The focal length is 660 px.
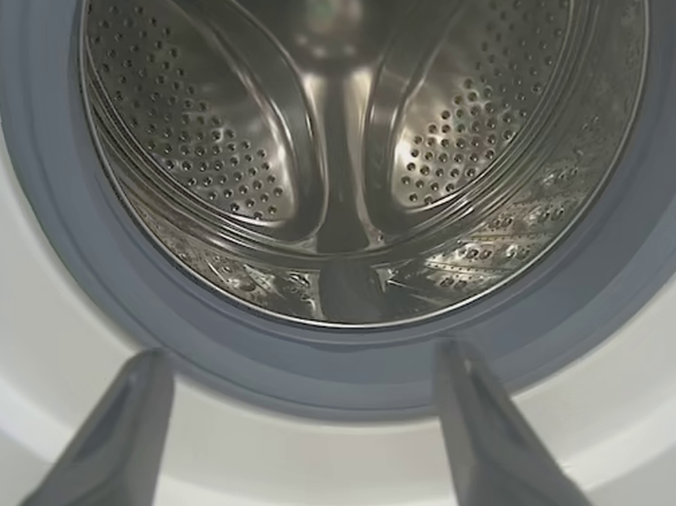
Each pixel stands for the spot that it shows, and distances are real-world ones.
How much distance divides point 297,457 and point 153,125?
1.333ft

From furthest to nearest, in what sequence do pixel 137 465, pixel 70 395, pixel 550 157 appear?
pixel 550 157, pixel 70 395, pixel 137 465

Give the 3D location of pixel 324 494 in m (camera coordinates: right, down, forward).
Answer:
(-0.008, 0.146, 0.386)

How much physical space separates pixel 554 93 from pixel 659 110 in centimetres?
33.1

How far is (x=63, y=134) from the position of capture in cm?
27.8

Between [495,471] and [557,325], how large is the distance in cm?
29.1

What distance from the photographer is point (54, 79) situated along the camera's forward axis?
0.875 ft

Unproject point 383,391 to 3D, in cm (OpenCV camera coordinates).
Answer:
(2.5, 7.7, 35.9)

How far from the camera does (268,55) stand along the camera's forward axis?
0.621m

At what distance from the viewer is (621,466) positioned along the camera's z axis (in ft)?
1.235

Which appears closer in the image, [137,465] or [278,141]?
[137,465]

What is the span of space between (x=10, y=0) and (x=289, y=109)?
407mm

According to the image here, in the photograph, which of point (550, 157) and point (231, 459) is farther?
point (550, 157)

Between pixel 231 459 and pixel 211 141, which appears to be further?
pixel 211 141

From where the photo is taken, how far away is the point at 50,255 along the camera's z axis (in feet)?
0.993

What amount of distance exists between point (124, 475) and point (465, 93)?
63.4 centimetres

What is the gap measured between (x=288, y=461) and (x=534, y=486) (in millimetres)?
319

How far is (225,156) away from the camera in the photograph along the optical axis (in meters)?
0.678

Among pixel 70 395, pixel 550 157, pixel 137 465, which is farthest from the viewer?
pixel 550 157

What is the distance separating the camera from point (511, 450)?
0.080 metres

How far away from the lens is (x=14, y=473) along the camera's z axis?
33.4cm

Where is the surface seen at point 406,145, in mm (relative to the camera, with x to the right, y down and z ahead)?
(70, -108, 678)

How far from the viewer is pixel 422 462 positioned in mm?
385
